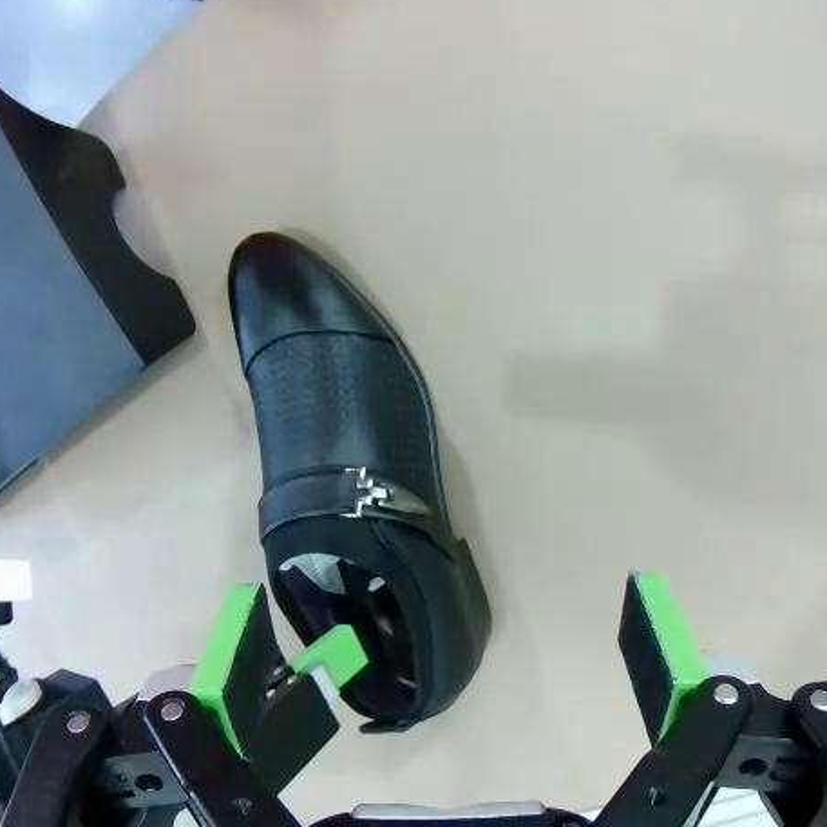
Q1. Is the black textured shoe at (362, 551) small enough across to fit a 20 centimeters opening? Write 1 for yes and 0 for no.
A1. 1

